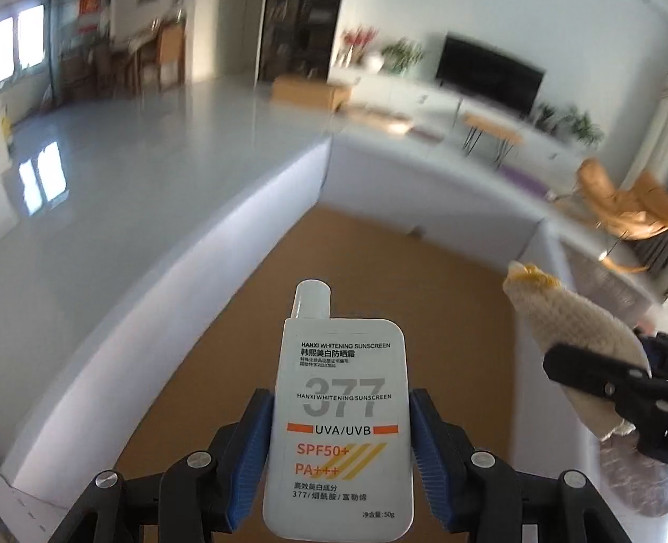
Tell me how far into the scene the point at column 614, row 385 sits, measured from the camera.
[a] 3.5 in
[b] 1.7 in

[a]

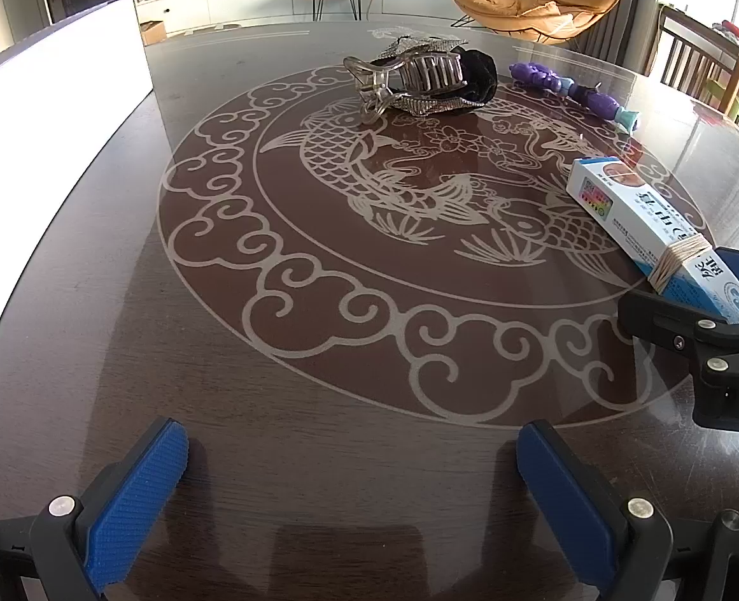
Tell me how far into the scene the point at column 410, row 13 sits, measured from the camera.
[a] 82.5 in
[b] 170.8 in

[a]

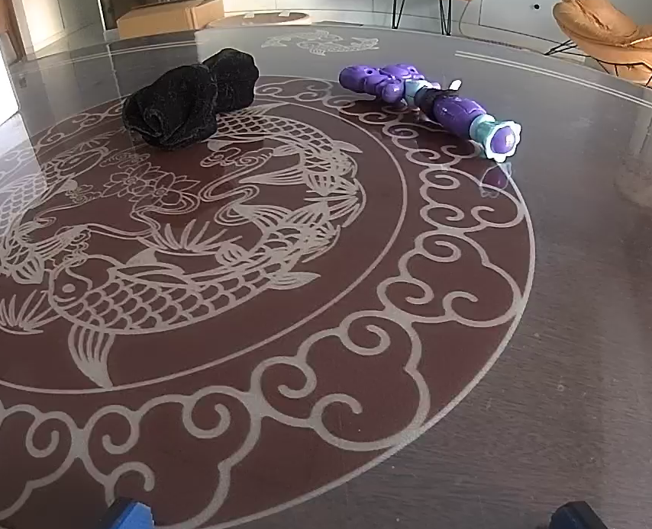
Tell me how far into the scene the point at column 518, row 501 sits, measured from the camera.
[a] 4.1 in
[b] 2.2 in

[a]

